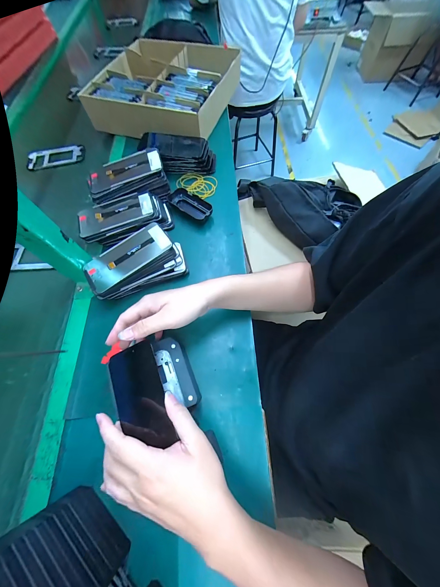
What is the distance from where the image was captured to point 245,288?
13.07 inches

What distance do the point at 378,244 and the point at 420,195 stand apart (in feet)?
0.179

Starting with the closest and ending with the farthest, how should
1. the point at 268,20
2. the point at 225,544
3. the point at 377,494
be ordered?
the point at 225,544
the point at 377,494
the point at 268,20

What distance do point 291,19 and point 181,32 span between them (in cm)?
73.1

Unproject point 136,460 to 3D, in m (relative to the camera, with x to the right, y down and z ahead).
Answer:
(-0.084, 0.169, 0.214)

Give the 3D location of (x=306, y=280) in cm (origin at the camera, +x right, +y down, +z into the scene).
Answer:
(15.4, -2.3, 37.7)

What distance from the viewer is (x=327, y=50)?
1.636 metres

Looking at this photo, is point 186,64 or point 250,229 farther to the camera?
point 186,64

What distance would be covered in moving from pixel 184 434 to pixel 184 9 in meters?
1.685

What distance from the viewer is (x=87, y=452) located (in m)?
0.315

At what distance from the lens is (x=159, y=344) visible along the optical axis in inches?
12.98

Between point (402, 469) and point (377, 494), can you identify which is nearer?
point (402, 469)

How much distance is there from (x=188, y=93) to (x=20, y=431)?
0.819 metres

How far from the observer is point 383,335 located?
220 mm

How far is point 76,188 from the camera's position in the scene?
0.566 meters

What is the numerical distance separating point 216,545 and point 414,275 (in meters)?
0.310

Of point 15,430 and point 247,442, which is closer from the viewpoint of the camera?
point 247,442

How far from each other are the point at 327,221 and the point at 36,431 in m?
0.643

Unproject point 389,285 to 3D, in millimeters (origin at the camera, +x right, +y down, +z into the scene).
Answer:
(174, -8, 217)

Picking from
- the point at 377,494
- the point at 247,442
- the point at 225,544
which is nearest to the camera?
the point at 225,544

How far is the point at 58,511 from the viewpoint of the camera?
0.243 meters

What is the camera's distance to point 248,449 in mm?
311

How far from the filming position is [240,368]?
35.6 centimetres
